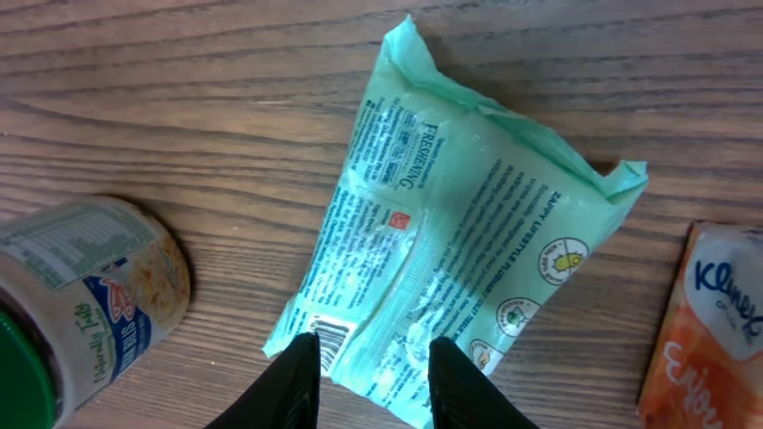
Sorting the jar and the teal packet at (472, 212) by pixel x in ascending order, which comes first, the teal packet at (472, 212) or the jar?
(A) the teal packet
(B) the jar
(B) the jar
In a selfie-style mirrored version of this photo, is the jar on the left side?
(A) yes
(B) no
(B) no
Suppose a sheet of paper hides the photo's right half. Would most of the bag at (703, 386) be hidden?
(A) yes
(B) no
(A) yes
